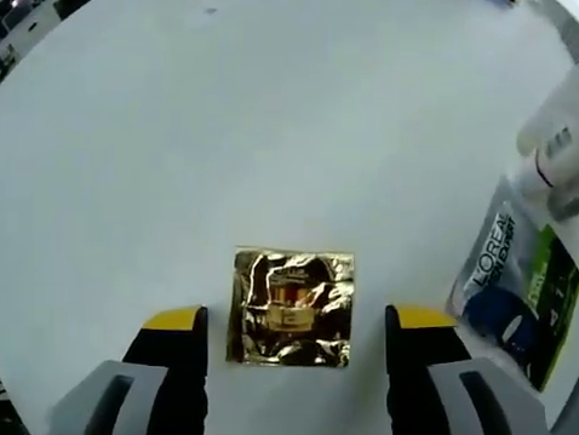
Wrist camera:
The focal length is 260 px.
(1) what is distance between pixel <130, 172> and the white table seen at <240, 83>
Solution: Around 10.7 centimetres.
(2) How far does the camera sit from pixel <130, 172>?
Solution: Around 15.3 centimetres.
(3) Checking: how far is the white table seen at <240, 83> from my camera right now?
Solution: Around 17.7 centimetres.
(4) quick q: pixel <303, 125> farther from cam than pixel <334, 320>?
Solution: Yep.
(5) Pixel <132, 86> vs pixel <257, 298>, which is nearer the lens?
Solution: Pixel <257, 298>.
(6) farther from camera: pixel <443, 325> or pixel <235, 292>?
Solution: Pixel <235, 292>.
